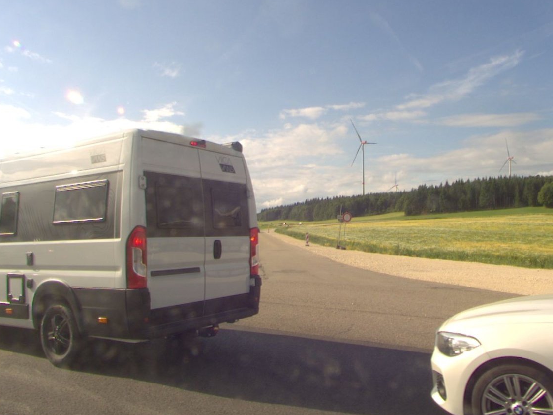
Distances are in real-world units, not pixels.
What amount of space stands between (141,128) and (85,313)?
6.32 ft

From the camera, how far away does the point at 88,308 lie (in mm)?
5148

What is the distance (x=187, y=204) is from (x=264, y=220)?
4.43 feet

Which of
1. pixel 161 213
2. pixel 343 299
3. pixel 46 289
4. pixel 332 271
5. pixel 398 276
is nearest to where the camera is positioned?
pixel 161 213

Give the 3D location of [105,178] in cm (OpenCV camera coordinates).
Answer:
(-174, -28, 510)

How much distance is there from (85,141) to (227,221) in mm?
1805

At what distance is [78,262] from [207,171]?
1672 millimetres

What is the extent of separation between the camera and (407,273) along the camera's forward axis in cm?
1774

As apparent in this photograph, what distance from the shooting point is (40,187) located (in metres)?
5.78

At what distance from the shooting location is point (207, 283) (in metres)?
5.47

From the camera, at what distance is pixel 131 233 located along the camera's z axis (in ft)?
15.9

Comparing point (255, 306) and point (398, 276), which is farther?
point (398, 276)

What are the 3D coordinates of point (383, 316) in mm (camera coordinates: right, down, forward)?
(1915, 1868, 8454)

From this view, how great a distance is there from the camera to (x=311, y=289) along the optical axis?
41.5 feet

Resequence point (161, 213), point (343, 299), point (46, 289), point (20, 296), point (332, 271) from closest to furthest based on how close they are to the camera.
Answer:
point (161, 213), point (46, 289), point (20, 296), point (343, 299), point (332, 271)

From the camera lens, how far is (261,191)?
6.21 m

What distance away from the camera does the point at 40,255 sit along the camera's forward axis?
18.7 ft

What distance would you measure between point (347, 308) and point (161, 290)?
16.9ft

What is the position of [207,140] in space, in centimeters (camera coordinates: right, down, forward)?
(-79, -74, 571)

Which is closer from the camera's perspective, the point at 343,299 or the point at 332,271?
the point at 343,299

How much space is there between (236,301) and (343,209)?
35.0 m

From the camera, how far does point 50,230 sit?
5.63m
